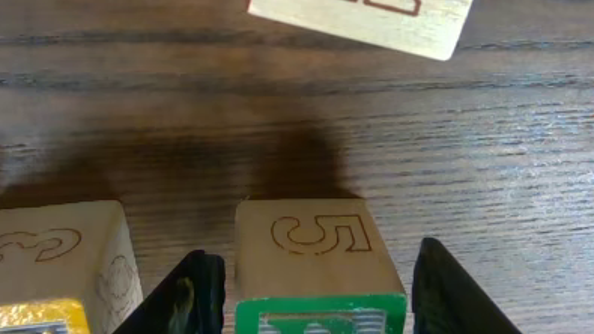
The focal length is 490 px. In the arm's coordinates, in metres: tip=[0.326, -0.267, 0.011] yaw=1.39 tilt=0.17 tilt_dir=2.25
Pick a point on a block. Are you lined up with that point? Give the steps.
Block: pixel (322, 307)
Where the gripper would land: (296, 275)
Offset right in the picture ≈ 0.003 m
Offset up in the picture ≈ 0.006 m (measured in the arm's xy plane; from this camera angle, the point appears below the landing spot)
Picture right, in the arm's axes = (cos(yaw), sin(yaw)) = (cos(1.39), sin(1.39)) = (0.180, 0.984)
Picture up, in the arm's axes = (-sin(yaw), cos(yaw)) = (-0.984, 0.180)
Move = offset right × picture right + offset up × picture up = 0.003 × (0.180, 0.984) + 0.006 × (-0.984, 0.180) = (-0.005, 0.004) m
Goal = tip + move = (0.326, -0.267) + (-0.005, 0.004) = (0.321, -0.263) m
Distance to move = √((-0.005)² + 0.004²) = 0.006 m
Lined up (within 0.02 m)? 0.006 < 0.02, so yes
